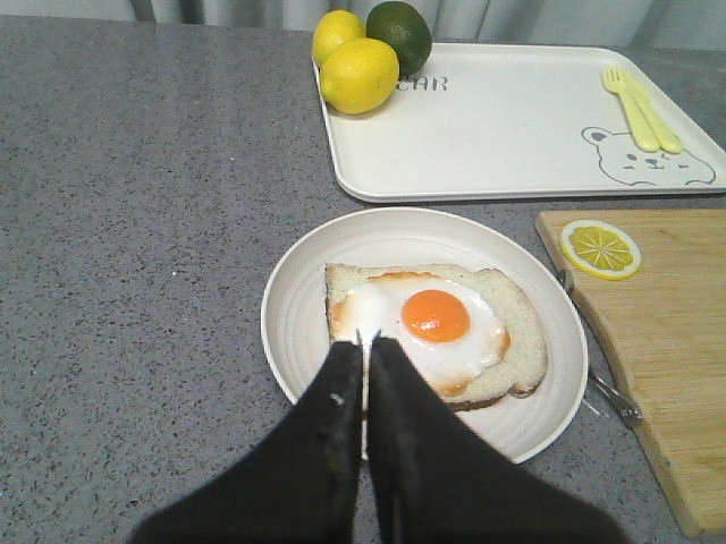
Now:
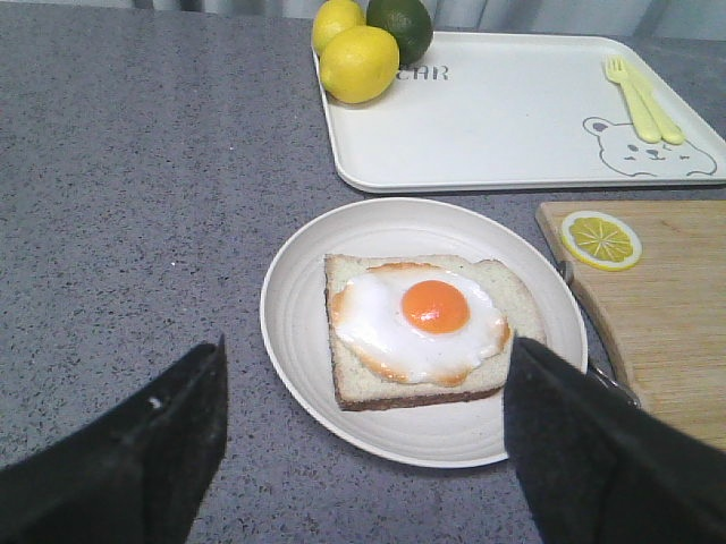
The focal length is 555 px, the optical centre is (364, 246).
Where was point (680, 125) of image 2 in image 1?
[678, 134]
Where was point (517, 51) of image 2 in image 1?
[516, 62]
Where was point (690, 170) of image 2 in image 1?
[689, 179]
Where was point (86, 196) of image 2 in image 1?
[88, 207]
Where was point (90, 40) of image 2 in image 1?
[92, 52]
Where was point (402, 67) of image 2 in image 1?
[401, 78]
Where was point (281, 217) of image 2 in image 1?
[282, 226]
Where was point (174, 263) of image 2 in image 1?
[175, 273]
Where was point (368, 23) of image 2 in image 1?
[367, 35]
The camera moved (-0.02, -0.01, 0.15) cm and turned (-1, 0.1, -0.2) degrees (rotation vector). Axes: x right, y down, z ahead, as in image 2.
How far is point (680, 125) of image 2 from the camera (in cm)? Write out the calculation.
In image 1: (678, 134)
Lens distortion: small
Without the rotation = (678, 134) rotated by (1, -0.1, 0.2) degrees = (678, 125)
Disparity in x = 678 - 680 = -2 px, too small to triangulate
Estimated depth ≈ 56.8 cm
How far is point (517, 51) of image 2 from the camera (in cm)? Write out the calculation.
In image 1: (516, 62)
Lens distortion: small
Without the rotation = (516, 62) rotated by (1, -0.1, 0.2) degrees = (517, 52)
Disparity in y = 52 - 51 = 1 px, too small to triangulate
Estimated depth ≈ 64.7 cm
